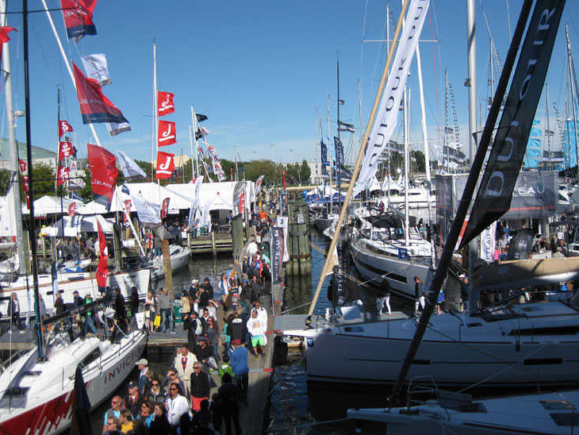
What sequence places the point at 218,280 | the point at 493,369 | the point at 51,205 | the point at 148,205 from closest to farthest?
the point at 493,369 < the point at 148,205 < the point at 218,280 < the point at 51,205

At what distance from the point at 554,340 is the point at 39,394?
10598 mm

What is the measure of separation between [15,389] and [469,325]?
9564 mm

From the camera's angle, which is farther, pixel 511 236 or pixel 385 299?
pixel 511 236

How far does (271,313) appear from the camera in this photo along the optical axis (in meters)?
17.5

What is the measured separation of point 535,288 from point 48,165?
2157 inches

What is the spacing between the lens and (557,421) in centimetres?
726

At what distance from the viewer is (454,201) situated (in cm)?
1445

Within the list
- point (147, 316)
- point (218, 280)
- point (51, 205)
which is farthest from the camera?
point (51, 205)

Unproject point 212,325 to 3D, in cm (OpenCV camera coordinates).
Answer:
(-188, 261, 1204)

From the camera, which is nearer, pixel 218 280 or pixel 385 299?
pixel 385 299

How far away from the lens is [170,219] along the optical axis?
44312 mm

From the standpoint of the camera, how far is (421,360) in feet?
37.6

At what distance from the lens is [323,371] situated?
12270 millimetres

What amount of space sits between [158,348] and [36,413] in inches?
222

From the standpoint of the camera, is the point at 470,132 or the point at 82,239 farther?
the point at 82,239

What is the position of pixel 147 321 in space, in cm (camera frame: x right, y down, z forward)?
(-435, 316, 1512)

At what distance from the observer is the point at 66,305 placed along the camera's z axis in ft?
50.1

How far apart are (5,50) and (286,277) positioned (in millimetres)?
17691

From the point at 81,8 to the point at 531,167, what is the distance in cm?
3584

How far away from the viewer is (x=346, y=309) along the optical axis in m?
13.4

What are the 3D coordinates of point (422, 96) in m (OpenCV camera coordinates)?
(6.42, -5.85, 23.97)

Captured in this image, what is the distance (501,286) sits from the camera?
10936mm
